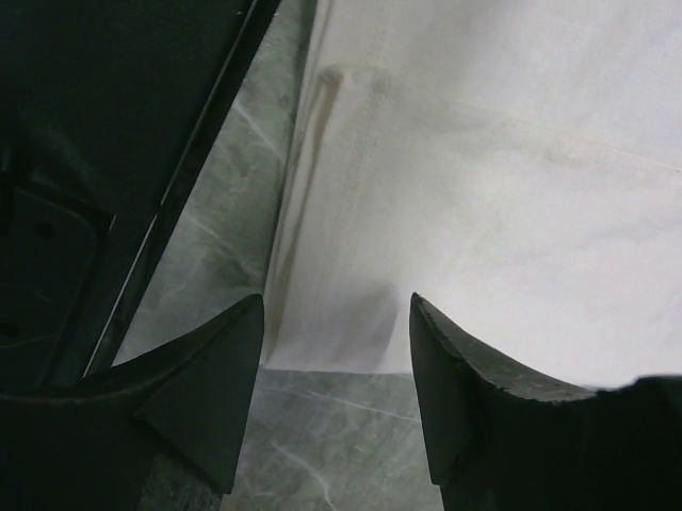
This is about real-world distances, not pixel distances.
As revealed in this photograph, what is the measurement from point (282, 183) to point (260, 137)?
0.017 m

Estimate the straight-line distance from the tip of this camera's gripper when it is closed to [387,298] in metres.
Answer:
0.030

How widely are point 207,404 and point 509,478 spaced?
0.208ft

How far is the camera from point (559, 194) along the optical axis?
0.164 m

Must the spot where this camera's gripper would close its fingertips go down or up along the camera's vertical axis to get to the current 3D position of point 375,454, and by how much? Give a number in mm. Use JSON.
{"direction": "down", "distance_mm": 82}

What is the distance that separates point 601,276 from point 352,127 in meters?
0.130

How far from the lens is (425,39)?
0.133m

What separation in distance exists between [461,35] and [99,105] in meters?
0.115

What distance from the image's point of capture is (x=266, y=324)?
0.167 meters

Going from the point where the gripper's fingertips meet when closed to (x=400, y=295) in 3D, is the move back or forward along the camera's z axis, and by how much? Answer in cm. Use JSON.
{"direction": "forward", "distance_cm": 2.3}

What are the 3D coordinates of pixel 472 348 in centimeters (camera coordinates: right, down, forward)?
(2.8, 2.2, 9.5)

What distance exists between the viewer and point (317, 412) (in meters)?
0.192

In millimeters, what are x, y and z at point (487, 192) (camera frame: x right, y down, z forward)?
(52, -23, 159)

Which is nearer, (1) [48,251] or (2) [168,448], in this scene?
(2) [168,448]

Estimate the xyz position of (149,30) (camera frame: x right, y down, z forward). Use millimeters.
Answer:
(-57, -64, 119)

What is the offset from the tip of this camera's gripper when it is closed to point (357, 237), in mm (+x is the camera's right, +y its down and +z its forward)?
(8, -24, 9)

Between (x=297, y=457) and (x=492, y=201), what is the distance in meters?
0.149

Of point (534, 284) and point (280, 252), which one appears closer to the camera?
point (280, 252)

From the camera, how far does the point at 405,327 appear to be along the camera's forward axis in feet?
0.587

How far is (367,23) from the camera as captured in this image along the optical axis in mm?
128

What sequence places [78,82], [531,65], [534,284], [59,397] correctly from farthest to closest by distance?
[534,284]
[531,65]
[78,82]
[59,397]

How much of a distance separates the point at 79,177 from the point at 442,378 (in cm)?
12.5

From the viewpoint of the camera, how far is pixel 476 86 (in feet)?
0.464

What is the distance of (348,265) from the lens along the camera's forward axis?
16.2 centimetres

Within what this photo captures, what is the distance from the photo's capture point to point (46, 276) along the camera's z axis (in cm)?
13.8

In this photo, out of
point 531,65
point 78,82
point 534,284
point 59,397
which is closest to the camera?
point 59,397

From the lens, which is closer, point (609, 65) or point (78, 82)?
point (78, 82)
